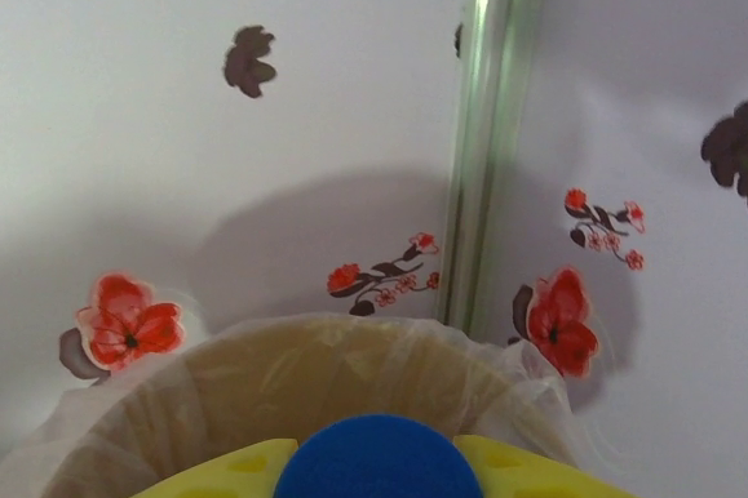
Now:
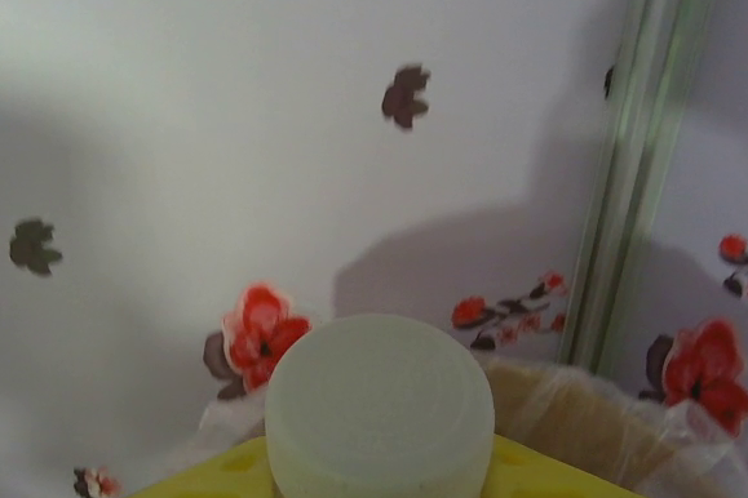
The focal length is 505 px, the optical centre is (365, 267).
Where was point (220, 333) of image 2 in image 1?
[75, 330]
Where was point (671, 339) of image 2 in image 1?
[531, 289]
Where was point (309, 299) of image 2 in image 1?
[172, 284]
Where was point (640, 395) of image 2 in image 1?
[506, 342]
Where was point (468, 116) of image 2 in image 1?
[319, 80]
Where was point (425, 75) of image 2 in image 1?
[268, 38]
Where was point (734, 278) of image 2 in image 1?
[578, 229]
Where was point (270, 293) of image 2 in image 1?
[127, 282]
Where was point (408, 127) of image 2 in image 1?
[256, 95]
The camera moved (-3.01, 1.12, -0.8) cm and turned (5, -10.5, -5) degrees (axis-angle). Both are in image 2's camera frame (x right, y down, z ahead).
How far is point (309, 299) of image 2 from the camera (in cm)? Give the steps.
Same point in image 1: (172, 284)
Lens distortion: small
Corrected for the turn = (172, 284) rotated by (-5, 10.5, 5) degrees = (269, 314)
Shift in x = 269 - 309 = -40 px
Pixels from centre = 269 - 365 = -96 px
Depth = (focal length × move right - pixels from centre × move ahead) / shift = (505 × (-3.01) - (-96) × (-0.8)) / (-40) = (-1520.05 - 76.8) / (-40) = -1596.85 / (-40) = 39.9 cm
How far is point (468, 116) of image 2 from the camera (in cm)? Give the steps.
Same point in image 1: (319, 80)
Lens distortion: small
Corrected for the turn = (319, 80) rotated by (-5, 10.5, 5) degrees = (426, 129)
Shift in x = 426 - 468 = -42 px
Pixels from centre = 426 - 365 = 61 px
Depth = (focal length × move right - pixels from centre × move ahead) / shift = (505 × (-3.01) - 61 × (-0.8)) / (-42) = (-1520.05 - (-48.8)) / (-42) = -1471.25 / (-42) = 35.0 cm
